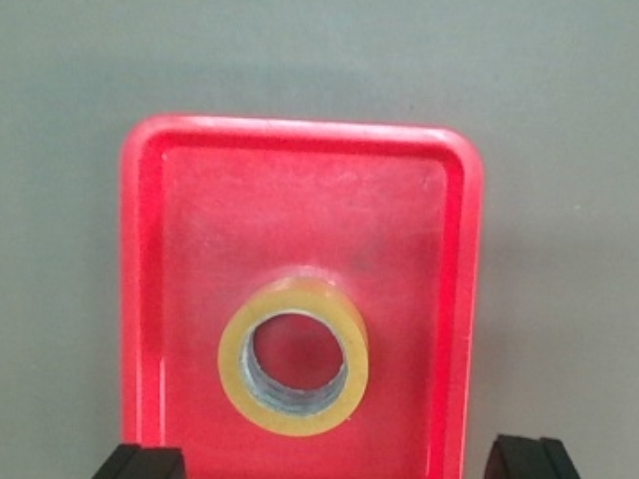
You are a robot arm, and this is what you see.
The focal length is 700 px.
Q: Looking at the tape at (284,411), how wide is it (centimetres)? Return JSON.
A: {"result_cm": 10.5}
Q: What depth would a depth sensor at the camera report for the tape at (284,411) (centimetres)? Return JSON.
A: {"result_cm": 49.9}
